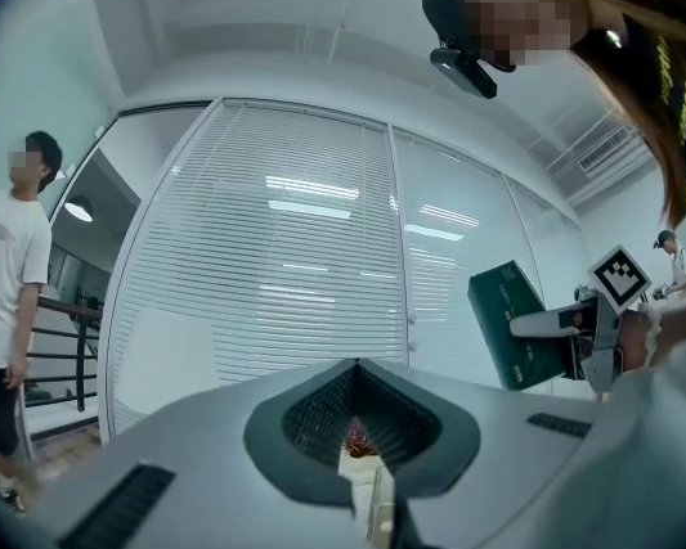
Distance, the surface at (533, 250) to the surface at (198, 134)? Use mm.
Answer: 2185
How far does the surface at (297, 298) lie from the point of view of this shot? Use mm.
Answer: 636
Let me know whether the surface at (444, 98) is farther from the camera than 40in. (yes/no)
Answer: Yes.
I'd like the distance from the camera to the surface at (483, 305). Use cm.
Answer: 22.2
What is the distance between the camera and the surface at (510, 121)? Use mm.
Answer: 1515
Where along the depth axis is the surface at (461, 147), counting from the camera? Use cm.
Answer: 117.4
